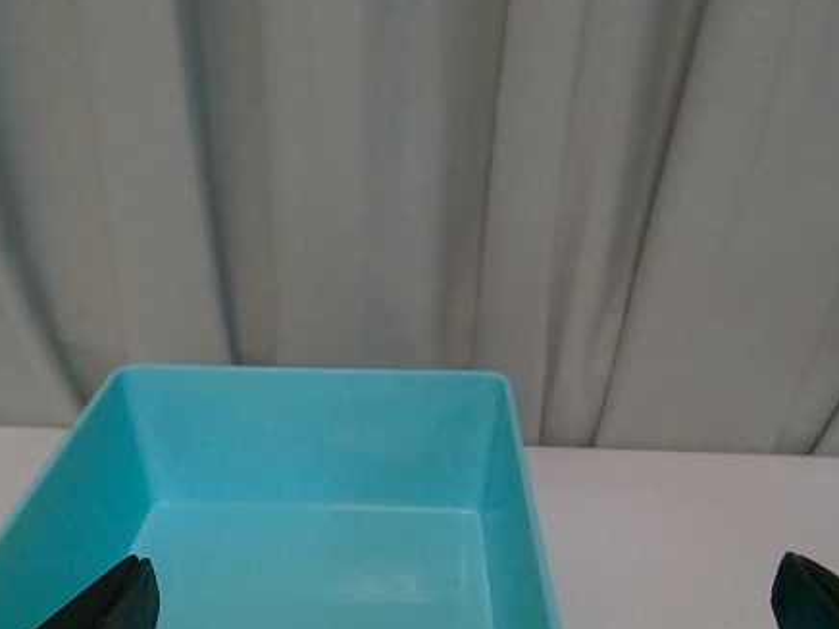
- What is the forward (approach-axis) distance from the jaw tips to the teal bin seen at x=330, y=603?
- 24.6 centimetres
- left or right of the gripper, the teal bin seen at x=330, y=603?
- Left
